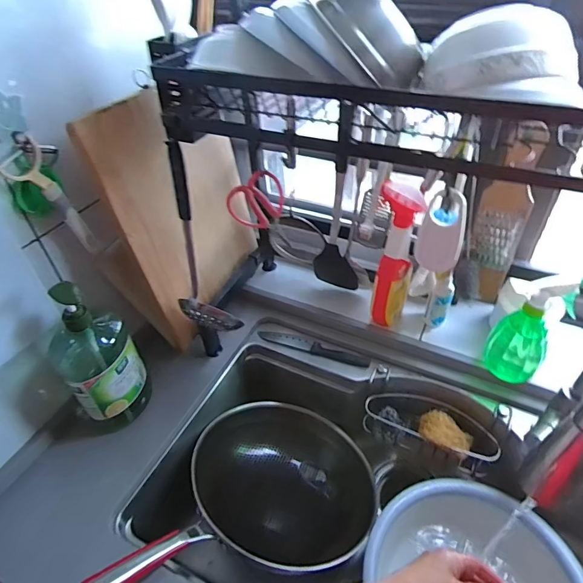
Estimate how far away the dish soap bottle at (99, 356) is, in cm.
66.5
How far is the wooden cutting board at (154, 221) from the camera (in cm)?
72.2
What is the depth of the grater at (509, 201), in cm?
62.4
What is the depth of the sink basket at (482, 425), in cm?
76.4
